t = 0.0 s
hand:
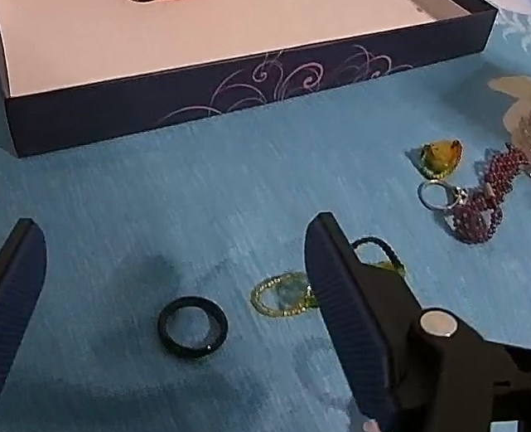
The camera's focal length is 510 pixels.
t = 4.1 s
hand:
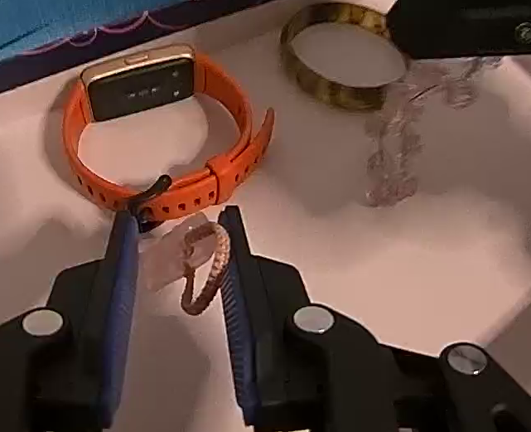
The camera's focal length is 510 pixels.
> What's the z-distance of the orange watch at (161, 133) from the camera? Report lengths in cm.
The depth is 18.3 centimetres.
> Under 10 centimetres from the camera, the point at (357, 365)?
yes
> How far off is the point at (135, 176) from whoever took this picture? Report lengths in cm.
Somewhere near 17.2 centimetres.
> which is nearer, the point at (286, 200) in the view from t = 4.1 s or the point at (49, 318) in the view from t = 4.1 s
Pretty sure it's the point at (49, 318) in the view from t = 4.1 s.
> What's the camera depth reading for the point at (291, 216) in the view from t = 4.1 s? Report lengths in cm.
Around 17.2 centimetres.
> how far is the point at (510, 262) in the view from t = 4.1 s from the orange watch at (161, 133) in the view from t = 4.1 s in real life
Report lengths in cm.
About 13.7 centimetres, straight-line.
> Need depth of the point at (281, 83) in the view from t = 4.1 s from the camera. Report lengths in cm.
It's about 20.1 centimetres away.
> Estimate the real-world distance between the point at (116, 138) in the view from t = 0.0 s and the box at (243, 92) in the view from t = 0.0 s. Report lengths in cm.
My estimate is 6.2 centimetres.
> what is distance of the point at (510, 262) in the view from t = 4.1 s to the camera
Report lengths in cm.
I'd estimate 16.9 centimetres.
